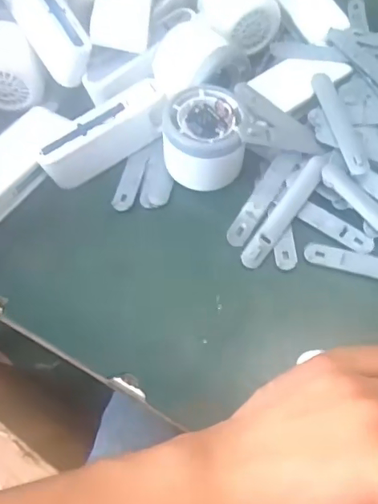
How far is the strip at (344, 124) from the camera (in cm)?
39.2
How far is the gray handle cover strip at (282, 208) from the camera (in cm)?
38.0
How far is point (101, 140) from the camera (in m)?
0.388
